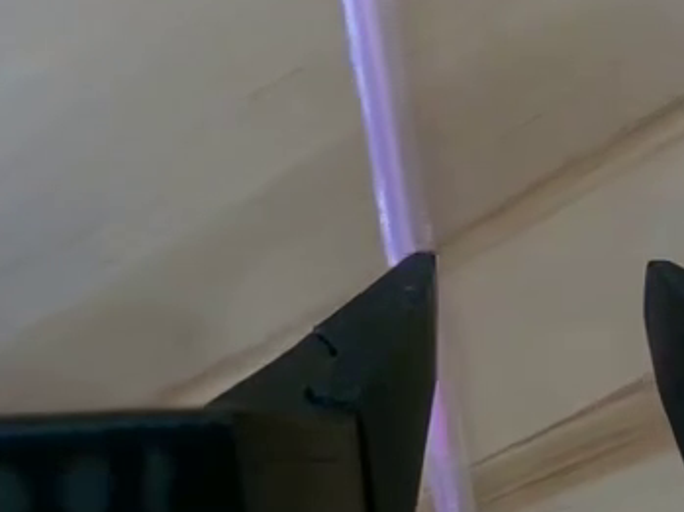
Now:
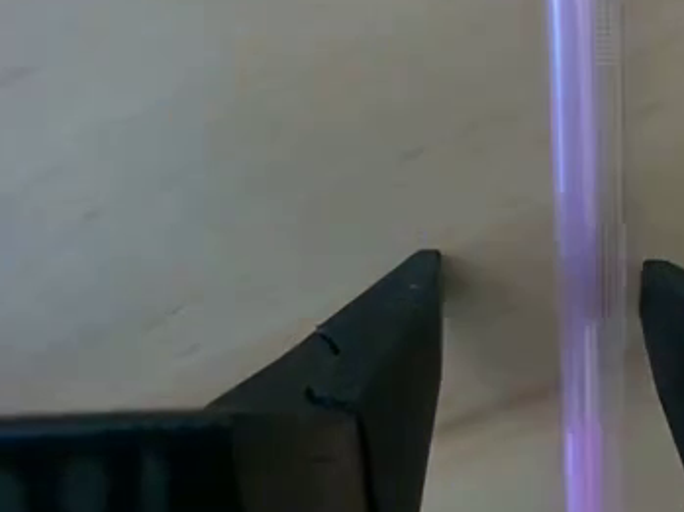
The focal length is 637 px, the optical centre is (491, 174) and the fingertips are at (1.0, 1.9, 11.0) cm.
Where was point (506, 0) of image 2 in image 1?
out of view
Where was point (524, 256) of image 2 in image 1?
[346, 172]
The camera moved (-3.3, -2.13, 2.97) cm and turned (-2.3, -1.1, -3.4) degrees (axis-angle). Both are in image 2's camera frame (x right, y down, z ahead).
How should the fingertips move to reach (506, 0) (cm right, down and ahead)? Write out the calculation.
In image 1: out of view, so can't triangulate
Depth by eye: about 9.2 cm
Right of the camera = (x - centre x) * depth / focal length = (506 - 491) * 9.2 / 637 = 0.2 cm
Down from the camera = (y - centre y) * depth / focal length = (0 - 174) * 9.2 / 637 = -2.5 cm
From the fingertips = (right, down, depth) - fingertips = (0.2, -2.5, 9.2) - (1.0, 1.9, 11.0) = (-0.8, -4.4, -1.8) cm
Is that point where the fingertips would close? no
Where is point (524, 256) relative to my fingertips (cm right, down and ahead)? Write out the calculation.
In image 1: (346, 172)
Lens distortion: small
With the camera's turn undone = (346, 172) rotated by (2.3, 1.1, 3.4) degrees = (360, 138)
Parallax in x = 360 - 524 = -164 px
Pixels from centre = 360 - 491 = -131 px
Depth = (focal length * move right - pixels from centre * move ahead) / parallax = (637 * (-3.3) - (-131) * 2.97) / (-164) = (-2102.1 - (-389.07)) / (-164) = -1713.03 / (-164) = 10.4 cm
Right of the camera = (x - centre x) * depth / focal length = (524 - 491) * 10.4 / 637 = 0.5 cm
Down from the camera = (y - centre y) * depth / focal length = (256 - 174) * 10.4 / 637 = 1.3 cm
From the fingertips = (right, down, depth) - fingertips = (0.5, 1.3, 10.4) - (1.0, 1.9, 11.0) = (-0.5, -0.6, -0.6) cm
Is that point where the fingertips would close? yes
